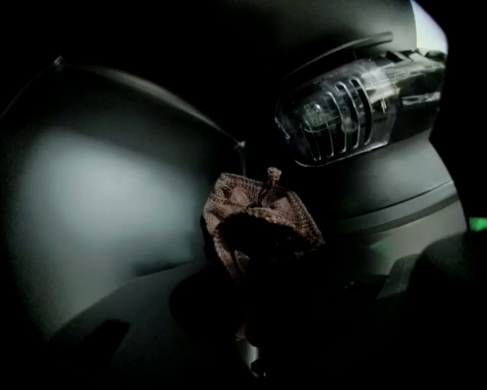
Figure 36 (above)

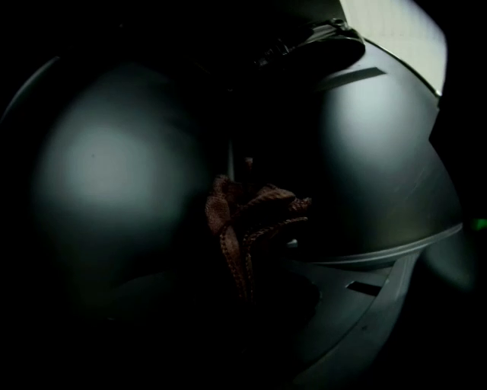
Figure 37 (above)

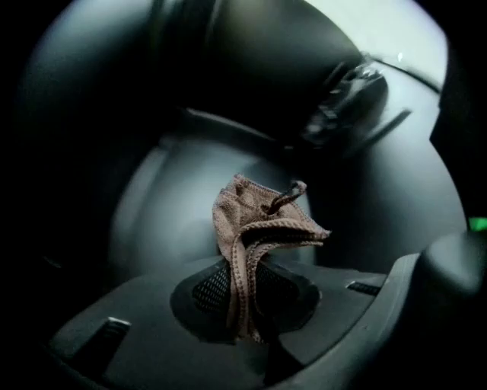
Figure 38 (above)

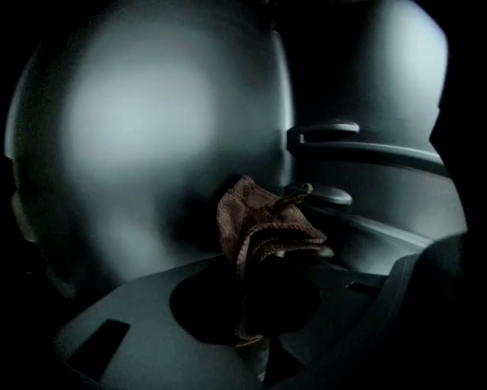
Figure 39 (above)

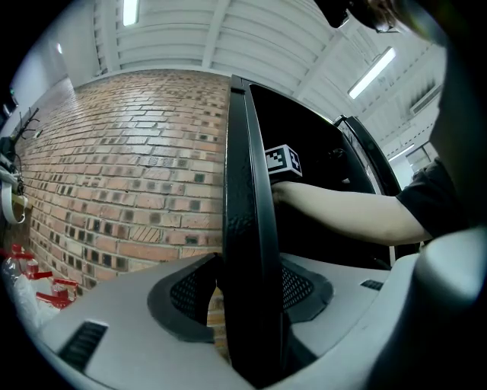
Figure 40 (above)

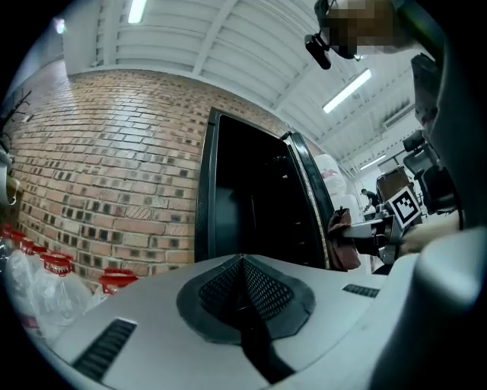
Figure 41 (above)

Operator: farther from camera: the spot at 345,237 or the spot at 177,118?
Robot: spot at 177,118
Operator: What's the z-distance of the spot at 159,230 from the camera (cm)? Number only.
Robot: 42.4
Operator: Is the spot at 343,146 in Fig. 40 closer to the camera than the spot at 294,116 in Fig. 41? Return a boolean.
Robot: True
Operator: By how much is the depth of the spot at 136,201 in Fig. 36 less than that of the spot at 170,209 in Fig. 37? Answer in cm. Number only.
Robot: 6.2
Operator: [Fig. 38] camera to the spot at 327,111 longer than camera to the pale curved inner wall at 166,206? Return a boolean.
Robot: True
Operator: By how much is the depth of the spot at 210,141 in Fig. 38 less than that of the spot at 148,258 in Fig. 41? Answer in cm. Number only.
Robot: 15.1
